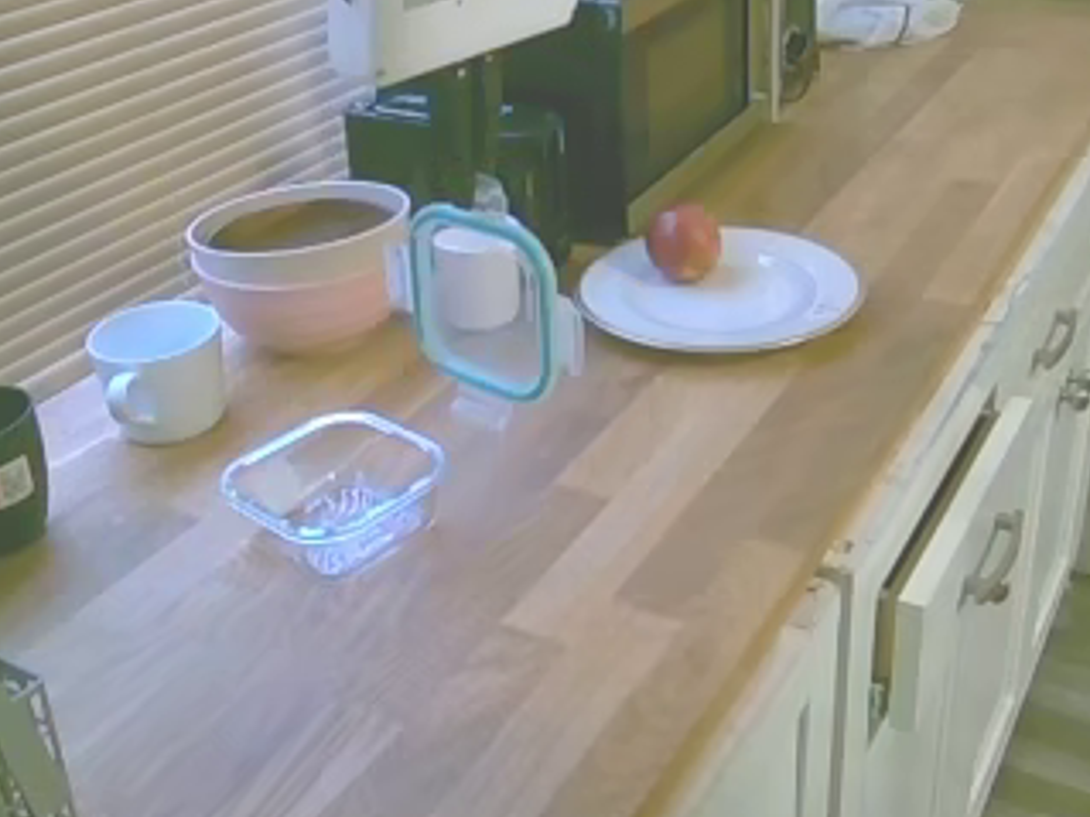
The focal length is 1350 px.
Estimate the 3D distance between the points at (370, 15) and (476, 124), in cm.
12.6
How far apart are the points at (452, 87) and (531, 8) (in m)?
0.08
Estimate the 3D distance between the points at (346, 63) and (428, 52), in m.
0.05
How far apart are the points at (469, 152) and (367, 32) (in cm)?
12.7
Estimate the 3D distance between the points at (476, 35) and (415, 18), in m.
0.06
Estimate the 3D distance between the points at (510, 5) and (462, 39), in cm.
4.8
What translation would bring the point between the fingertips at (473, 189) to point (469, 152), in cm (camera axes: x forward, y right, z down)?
-2.8, -0.1, -2.1
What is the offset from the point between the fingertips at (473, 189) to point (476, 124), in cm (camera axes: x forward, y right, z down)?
-2.9, 0.4, -3.8
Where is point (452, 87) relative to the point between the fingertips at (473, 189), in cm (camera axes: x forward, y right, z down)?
-5.2, -1.0, -5.7
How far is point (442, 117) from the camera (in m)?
0.84
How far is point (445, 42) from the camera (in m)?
0.79
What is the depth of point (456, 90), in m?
0.82
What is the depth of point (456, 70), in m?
0.82
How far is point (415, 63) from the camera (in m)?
0.78
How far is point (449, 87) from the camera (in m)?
0.82
